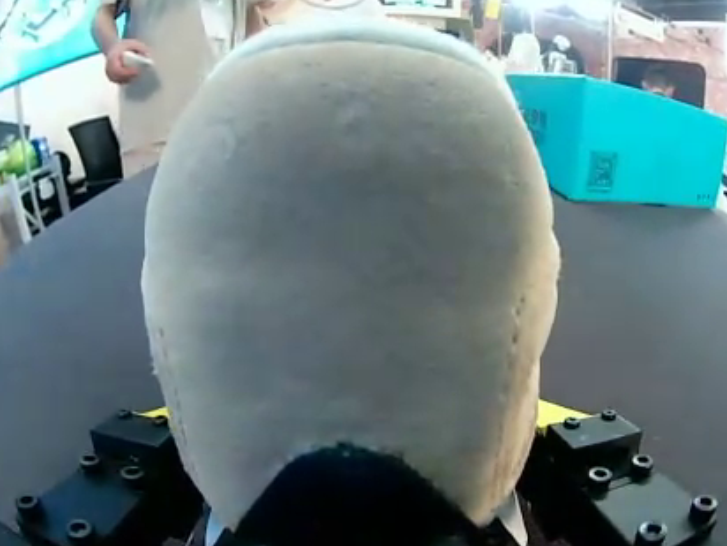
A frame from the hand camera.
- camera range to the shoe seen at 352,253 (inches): 2
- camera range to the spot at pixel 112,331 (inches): 7
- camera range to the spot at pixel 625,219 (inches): 12
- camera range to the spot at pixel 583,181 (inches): 14
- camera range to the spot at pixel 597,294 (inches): 8
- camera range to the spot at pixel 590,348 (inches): 6
